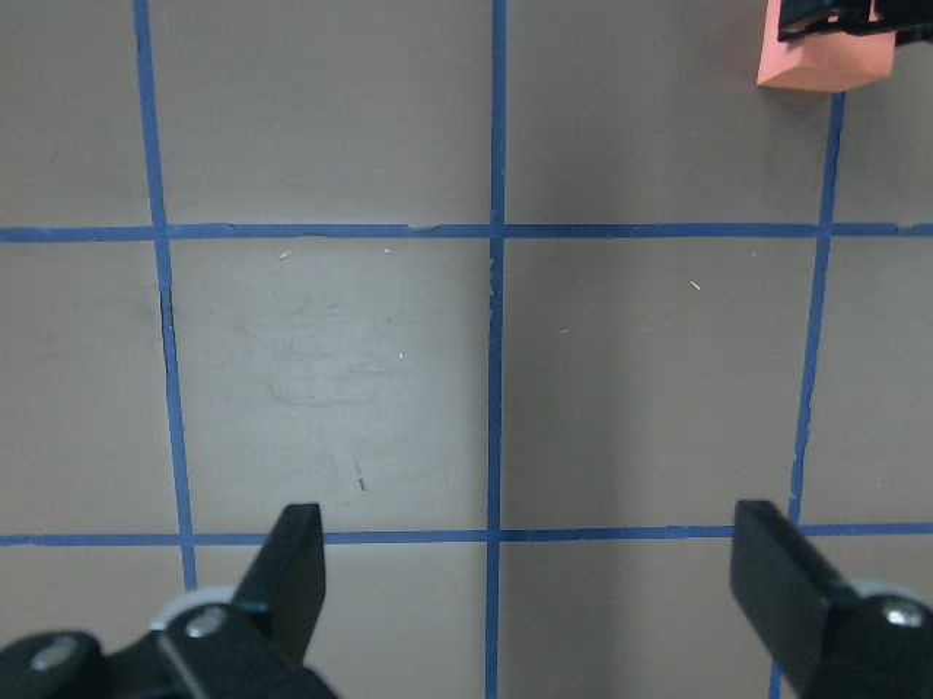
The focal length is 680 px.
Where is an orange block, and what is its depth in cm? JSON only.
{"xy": [831, 61], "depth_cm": 41.6}
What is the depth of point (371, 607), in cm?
54.7
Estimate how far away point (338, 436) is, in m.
0.518
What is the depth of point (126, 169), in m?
0.473
